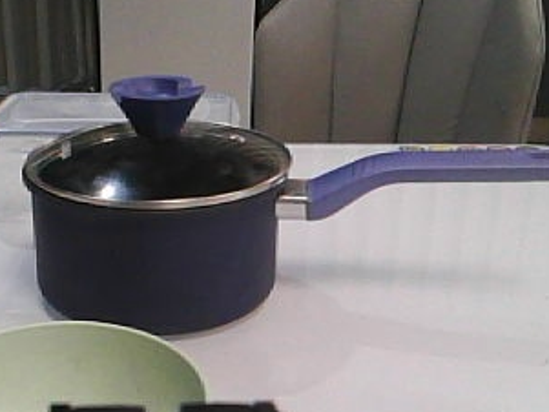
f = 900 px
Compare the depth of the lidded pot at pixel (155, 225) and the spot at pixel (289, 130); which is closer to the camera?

the lidded pot at pixel (155, 225)

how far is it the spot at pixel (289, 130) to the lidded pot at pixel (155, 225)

about 117.5 centimetres

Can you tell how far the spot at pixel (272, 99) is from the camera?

about 163.9 centimetres

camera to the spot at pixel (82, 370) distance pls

about 43.8 centimetres

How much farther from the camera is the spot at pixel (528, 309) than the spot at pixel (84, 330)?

about 17.1 centimetres

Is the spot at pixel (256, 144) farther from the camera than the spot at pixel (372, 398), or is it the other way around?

the spot at pixel (256, 144)

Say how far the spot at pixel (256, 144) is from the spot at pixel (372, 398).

about 18.4 centimetres

